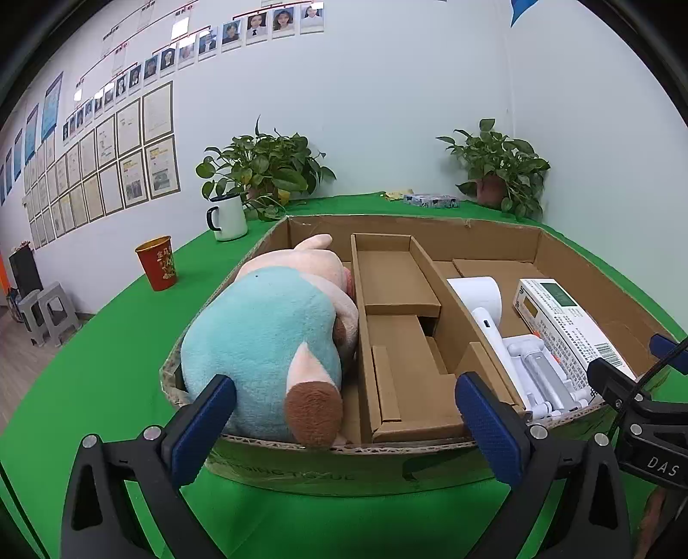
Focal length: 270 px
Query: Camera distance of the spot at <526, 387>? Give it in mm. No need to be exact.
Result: 164 mm from the camera.
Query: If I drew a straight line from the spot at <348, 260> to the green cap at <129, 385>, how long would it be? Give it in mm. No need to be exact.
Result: I can't find the green cap in this picture.
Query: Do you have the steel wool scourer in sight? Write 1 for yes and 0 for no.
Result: 0
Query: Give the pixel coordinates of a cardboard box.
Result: <412, 226>
